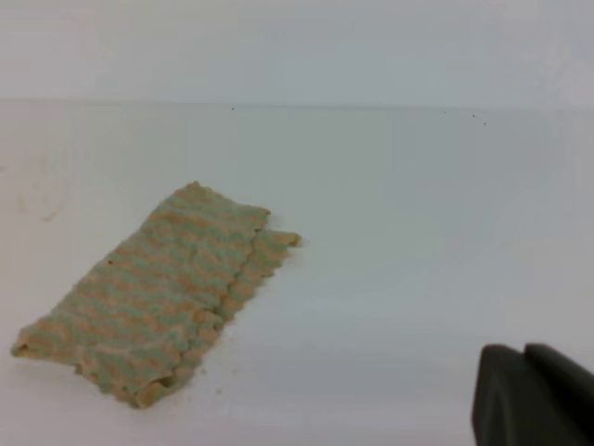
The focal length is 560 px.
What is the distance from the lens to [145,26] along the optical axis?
0.627 meters

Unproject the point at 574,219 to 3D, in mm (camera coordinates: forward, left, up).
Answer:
(487, -246, 17)

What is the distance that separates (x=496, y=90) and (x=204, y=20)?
0.332 m

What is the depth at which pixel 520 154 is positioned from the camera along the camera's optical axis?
1.859 feet

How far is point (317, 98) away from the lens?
2.079ft

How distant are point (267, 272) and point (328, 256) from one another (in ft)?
0.161

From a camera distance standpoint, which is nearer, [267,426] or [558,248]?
[267,426]

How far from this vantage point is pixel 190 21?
0.622 m

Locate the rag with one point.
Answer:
(159,293)

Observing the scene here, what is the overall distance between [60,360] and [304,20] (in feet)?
1.447

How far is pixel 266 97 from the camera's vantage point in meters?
0.640

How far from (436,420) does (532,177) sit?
0.303 m

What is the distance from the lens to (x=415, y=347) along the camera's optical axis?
364mm

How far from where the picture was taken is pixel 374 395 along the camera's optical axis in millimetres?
335

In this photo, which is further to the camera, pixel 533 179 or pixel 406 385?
pixel 533 179

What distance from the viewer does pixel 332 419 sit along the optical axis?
1.053ft

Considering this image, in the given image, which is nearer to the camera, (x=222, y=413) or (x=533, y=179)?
(x=222, y=413)

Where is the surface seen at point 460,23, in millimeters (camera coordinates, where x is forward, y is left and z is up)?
(602, -184, 228)
